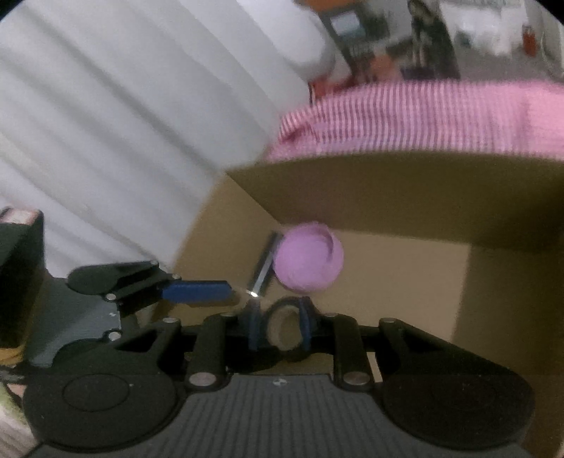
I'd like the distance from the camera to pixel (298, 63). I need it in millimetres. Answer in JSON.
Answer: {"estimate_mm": 1078}
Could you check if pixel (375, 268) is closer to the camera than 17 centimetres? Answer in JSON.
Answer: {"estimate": false}
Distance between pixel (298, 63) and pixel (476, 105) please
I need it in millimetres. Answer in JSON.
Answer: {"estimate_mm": 1129}
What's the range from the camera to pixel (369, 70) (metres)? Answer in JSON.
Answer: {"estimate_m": 0.797}
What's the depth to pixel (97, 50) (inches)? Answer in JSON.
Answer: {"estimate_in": 24.9}
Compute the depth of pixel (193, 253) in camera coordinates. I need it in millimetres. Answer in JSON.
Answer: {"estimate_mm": 233}
